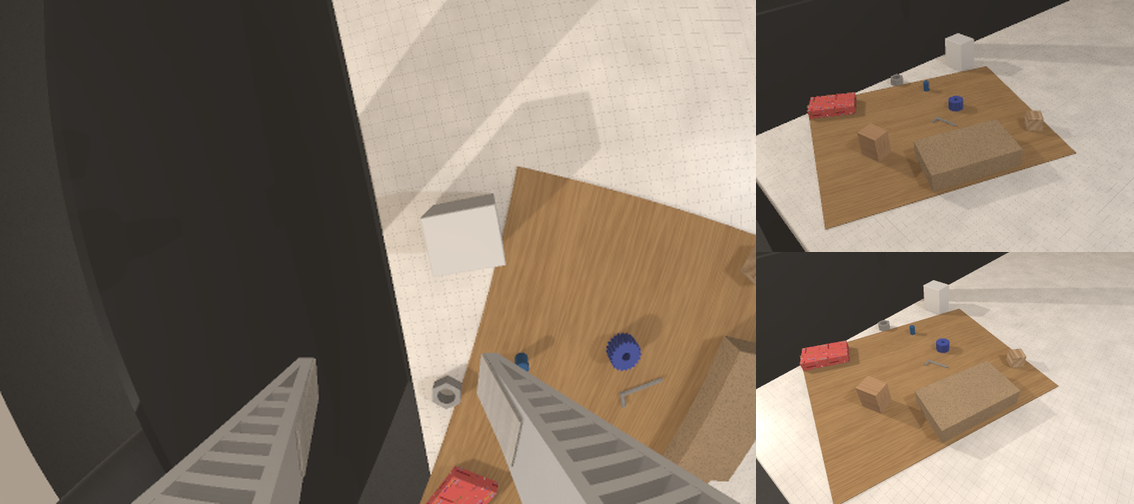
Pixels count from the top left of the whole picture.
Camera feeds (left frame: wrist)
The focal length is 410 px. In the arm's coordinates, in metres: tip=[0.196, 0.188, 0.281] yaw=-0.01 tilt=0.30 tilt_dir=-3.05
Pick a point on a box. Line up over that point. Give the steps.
Box: at (463, 236)
Spot straight below the gripper: (456, 234)
Gap right in the picture ≈ 0.006 m
Gap up in the picture ≈ -0.001 m
Picture right, in the arm's axes = (cos(yaw), sin(yaw)) = (cos(-0.01), sin(-0.01)) = (1.000, -0.010)
Picture up, in the arm's axes = (-sin(yaw), cos(yaw)) = (0.010, 1.000)
Move = gap right * picture right + gap up * picture up = 0.006 * (1.000, -0.010) + (-0.001) * (0.010, 1.000) = (0.006, -0.001) m
New position = tip + move = (0.196, 0.188) + (0.006, -0.001) = (0.202, 0.187) m
Length of the move = sqrt(0.006^2 + (-0.001)^2) = 0.006 m
Lined up to begin with (within 0.02 m)? 0.006 < 0.02, so yes
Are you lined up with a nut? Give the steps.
Nut: at (447, 398)
Spot straight below the gripper: (456, 234)
Gap right in the picture ≈ -0.003 m
Gap up in the picture ≈ -0.210 m
Picture right, in the arm's axes = (cos(yaw), sin(yaw)) = (cos(-0.01), sin(-0.01)) = (1.000, -0.010)
Picture up, in the arm's axes = (-sin(yaw), cos(yaw)) = (0.010, 1.000)
Move = gap right * picture right + gap up * picture up = -0.003 * (1.000, -0.010) + (-0.210) * (0.010, 1.000) = (-0.005, -0.210) m
New position = tip + move = (0.196, 0.188) + (-0.005, -0.210) = (0.191, -0.022) m
Length of the move = sqrt((-0.005)^2 + (-0.210)^2) = 0.210 m
Lined up (within 0.02 m)? 0.210 >= 0.02, so no
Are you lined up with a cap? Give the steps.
Cap: at (522, 360)
Spot straight below the gripper: (456, 234)
Gap right in the picture ≈ 0.074 m
Gap up in the picture ≈ -0.144 m
Picture right, in the arm's axes = (cos(yaw), sin(yaw)) = (cos(-0.01), sin(-0.01)) = (1.000, -0.010)
Picture up, in the arm's axes = (-sin(yaw), cos(yaw)) = (0.010, 1.000)
Move = gap right * picture right + gap up * picture up = 0.074 * (1.000, -0.010) + (-0.144) * (0.010, 1.000) = (0.073, -0.145) m
New position = tip + move = (0.196, 0.188) + (0.073, -0.145) = (0.269, 0.043) m
Length of the move = sqrt(0.073^2 + (-0.145)^2) = 0.162 m
Lined up (within 0.02 m)? 0.162 >= 0.02, so no
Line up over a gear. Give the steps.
Gear: at (623, 352)
Spot straight below the gripper: (456, 234)
Gap right in the picture ≈ 0.185 m
Gap up in the picture ≈ -0.126 m
Picture right, in the arm's axes = (cos(yaw), sin(yaw)) = (cos(-0.01), sin(-0.01)) = (1.000, -0.010)
Picture up, in the arm's axes = (-sin(yaw), cos(yaw)) = (0.010, 1.000)
Move = gap right * picture right + gap up * picture up = 0.185 * (1.000, -0.010) + (-0.126) * (0.010, 1.000) = (0.184, -0.128) m
New position = tip + move = (0.196, 0.188) + (0.184, -0.128) = (0.380, 0.060) m
Length of the move = sqrt(0.184^2 + (-0.128)^2) = 0.224 m
Lined up to begin with (within 0.02 m)? 0.224 >= 0.02, so no
